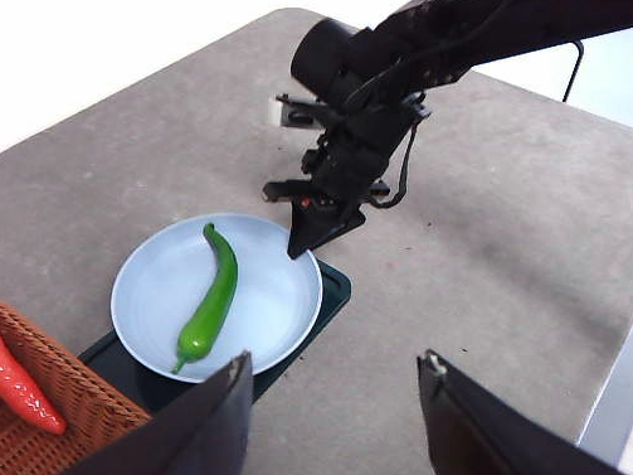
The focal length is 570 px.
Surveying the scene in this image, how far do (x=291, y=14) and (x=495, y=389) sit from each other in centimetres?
83.7

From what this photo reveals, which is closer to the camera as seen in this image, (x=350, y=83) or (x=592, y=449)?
(x=350, y=83)

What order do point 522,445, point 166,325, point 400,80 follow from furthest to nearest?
point 166,325 > point 400,80 > point 522,445

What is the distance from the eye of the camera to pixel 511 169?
2.595 feet

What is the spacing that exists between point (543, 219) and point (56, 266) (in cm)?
58.5

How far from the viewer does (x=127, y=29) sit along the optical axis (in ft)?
2.879

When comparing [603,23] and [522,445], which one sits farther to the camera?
[603,23]

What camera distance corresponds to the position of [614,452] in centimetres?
51.0

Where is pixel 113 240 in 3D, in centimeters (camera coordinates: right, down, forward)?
(-23.7, 0.3, 68.2)

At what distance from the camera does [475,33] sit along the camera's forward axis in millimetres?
400

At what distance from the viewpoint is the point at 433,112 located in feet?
2.916

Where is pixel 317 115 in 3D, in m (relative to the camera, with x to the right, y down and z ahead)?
(0.001, -0.105, 0.497)

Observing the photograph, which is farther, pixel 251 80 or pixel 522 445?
pixel 251 80

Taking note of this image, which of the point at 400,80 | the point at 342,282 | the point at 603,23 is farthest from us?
the point at 342,282

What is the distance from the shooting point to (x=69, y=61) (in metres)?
0.822

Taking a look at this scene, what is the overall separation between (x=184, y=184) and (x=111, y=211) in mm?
96

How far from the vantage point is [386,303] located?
620 mm

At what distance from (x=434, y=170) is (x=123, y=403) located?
1.664 feet

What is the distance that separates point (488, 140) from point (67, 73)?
60.9 centimetres

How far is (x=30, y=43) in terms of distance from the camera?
76.0 cm

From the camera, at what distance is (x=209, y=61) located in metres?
0.984

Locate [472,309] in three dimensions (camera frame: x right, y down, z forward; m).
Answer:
(0.171, 0.079, 0.617)

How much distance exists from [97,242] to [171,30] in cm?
43.6
